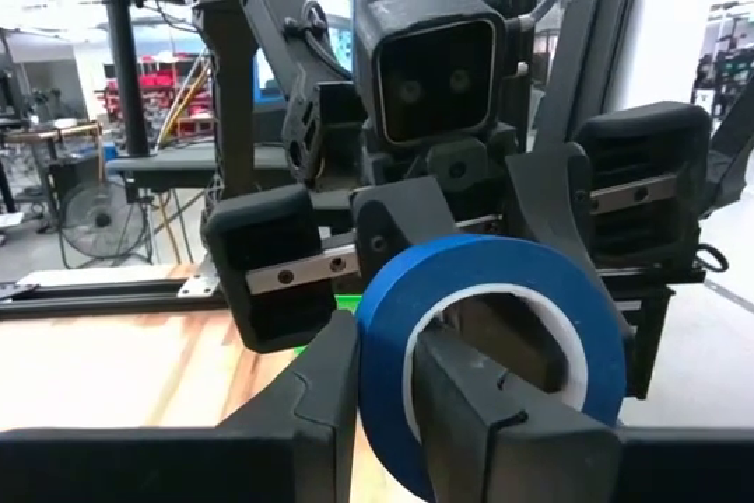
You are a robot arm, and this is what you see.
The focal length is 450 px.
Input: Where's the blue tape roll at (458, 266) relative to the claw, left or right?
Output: I'm going with right.
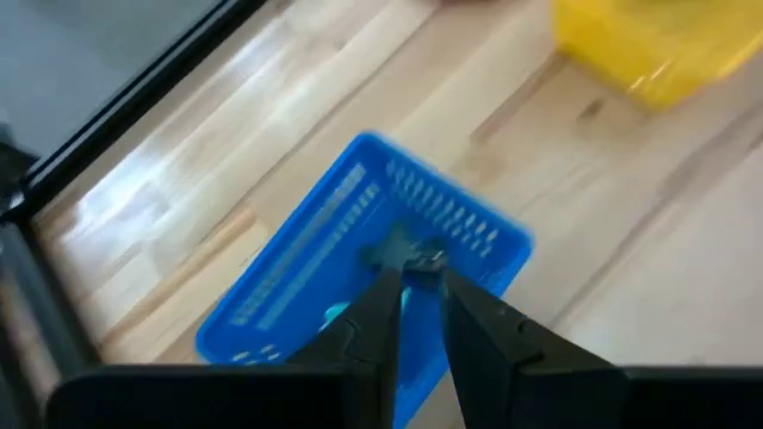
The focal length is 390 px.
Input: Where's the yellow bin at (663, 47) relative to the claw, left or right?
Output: I'm going with right.
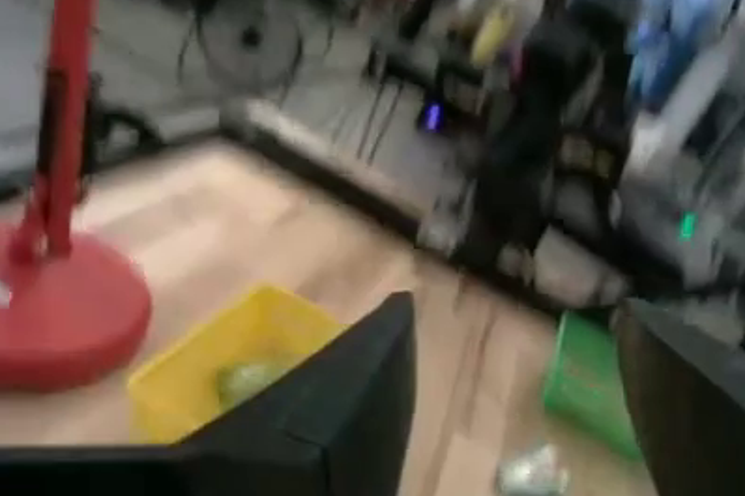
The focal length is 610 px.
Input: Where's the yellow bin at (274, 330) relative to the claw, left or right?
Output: I'm going with left.
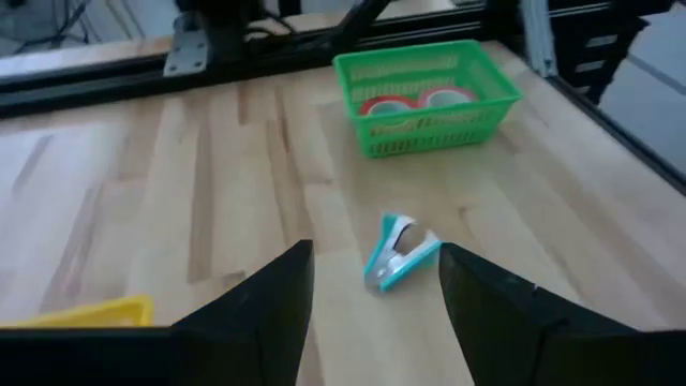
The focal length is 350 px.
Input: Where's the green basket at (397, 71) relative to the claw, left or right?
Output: I'm going with right.
